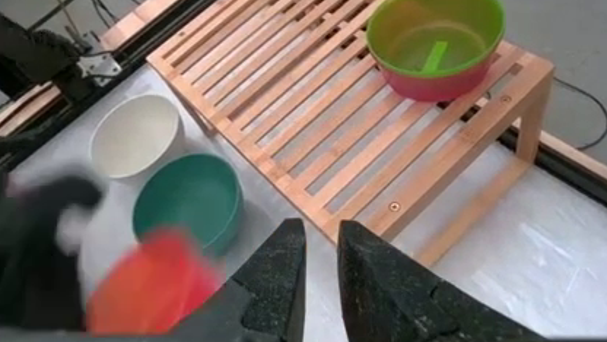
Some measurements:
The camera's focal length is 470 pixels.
What's the straight distance from the surface at 108,215 over to the surface at 21,228, in cm? Leave out the unit. 51.7
Compute the depth of the surface at 527,27 in camera coordinates. In cm, please. Leave out the unit. 175.9
Say the depth of the surface at 108,215. In cm, please. Leave out the unit. 74.3
Tell me the distance from the viewpoint to the surface at 394,111. In cm, please. Leave out the unit. 48.6
What's the depth of the surface at 57,122 in this frame, in cm? Leave out the unit. 89.5
What is the depth value of the surface at 21,228, in cm? Leave out the unit. 25.2
Which lies at a shorter distance from the camera: the surface at 276,234 or the surface at 161,110? surface at 276,234
